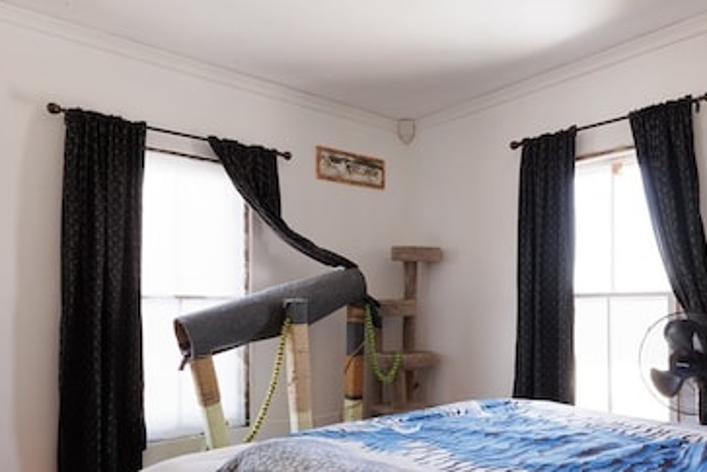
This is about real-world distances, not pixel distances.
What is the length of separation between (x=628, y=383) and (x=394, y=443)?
182 cm

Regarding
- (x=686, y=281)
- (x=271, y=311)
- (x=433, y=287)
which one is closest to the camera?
(x=686, y=281)

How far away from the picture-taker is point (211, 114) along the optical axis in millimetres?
3606

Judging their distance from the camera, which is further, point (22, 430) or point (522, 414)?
point (22, 430)

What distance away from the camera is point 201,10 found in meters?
2.99

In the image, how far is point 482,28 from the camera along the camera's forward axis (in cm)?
301

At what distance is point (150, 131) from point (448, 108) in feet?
6.86

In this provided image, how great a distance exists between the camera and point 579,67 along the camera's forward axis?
334cm

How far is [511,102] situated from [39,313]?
309 cm

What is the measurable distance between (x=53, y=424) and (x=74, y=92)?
5.73 feet

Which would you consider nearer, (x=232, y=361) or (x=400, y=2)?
(x=400, y=2)

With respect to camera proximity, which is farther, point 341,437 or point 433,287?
point 433,287

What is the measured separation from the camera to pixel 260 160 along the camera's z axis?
3659 millimetres

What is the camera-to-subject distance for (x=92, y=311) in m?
2.93

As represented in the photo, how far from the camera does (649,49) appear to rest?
3003 mm

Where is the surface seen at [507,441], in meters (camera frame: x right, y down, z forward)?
(0.54, 0.72, 1.78)

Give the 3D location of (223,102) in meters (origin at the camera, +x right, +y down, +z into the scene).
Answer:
(-0.80, -0.82, 3.67)

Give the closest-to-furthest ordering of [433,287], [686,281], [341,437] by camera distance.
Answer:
[341,437] < [686,281] < [433,287]

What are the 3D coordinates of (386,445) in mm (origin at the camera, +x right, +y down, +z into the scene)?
(116, 720, 1785)

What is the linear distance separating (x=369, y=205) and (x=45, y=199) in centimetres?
209

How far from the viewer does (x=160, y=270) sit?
3293mm

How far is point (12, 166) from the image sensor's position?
116 inches

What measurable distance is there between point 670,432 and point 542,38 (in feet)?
7.27
